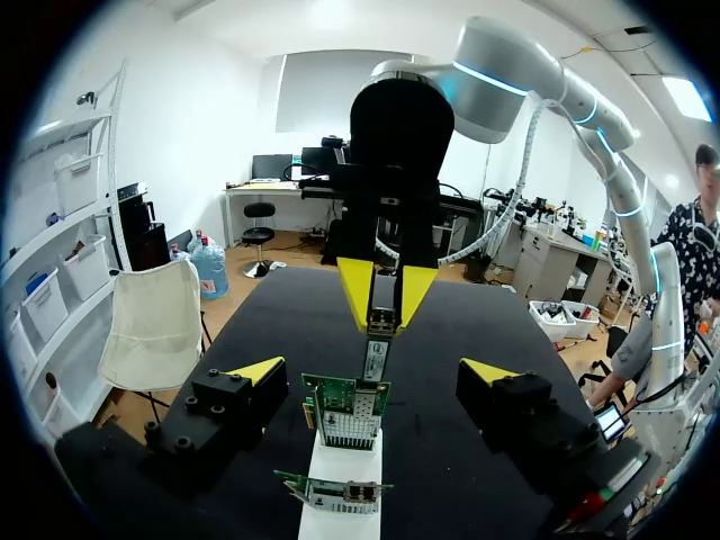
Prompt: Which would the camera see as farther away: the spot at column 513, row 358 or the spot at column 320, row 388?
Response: the spot at column 513, row 358

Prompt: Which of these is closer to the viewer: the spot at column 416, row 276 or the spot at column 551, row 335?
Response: the spot at column 416, row 276

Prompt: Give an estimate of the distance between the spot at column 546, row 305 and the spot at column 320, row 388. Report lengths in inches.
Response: about 81.4 inches

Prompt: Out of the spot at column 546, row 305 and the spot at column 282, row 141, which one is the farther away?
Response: the spot at column 282, row 141

